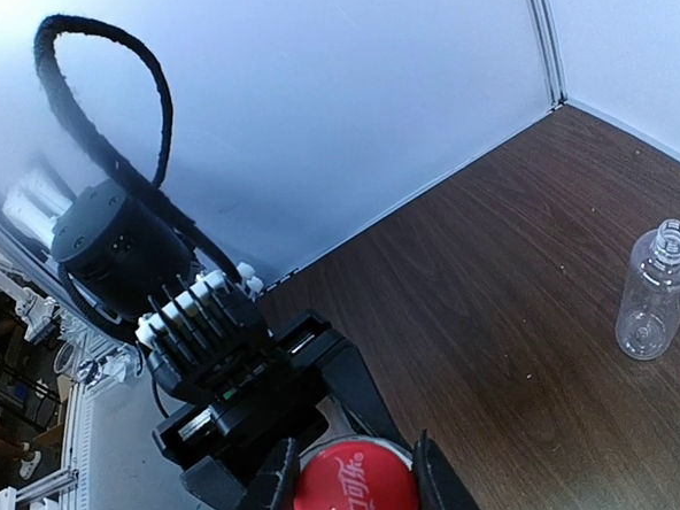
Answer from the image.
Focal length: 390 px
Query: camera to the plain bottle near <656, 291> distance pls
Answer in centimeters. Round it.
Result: 24
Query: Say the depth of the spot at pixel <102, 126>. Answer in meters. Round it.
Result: 0.47
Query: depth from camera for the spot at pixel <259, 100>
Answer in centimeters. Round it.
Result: 53
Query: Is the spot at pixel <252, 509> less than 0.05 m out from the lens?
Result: no
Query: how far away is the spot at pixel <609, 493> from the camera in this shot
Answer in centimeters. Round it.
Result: 26
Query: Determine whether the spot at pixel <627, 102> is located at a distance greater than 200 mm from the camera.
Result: yes
